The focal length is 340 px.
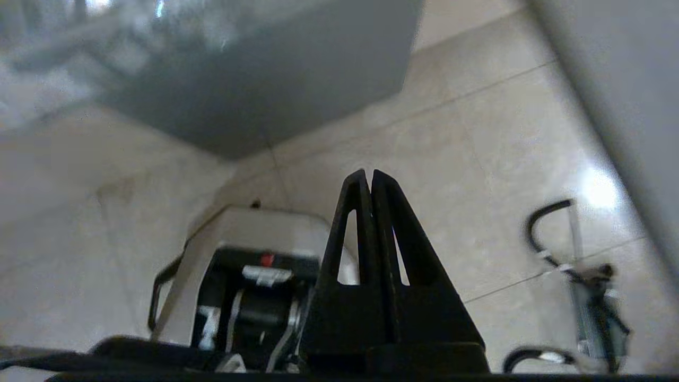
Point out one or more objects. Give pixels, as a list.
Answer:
- black cable [532, 226]

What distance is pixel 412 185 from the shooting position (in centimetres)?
105.8

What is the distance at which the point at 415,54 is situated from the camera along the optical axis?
105.6cm
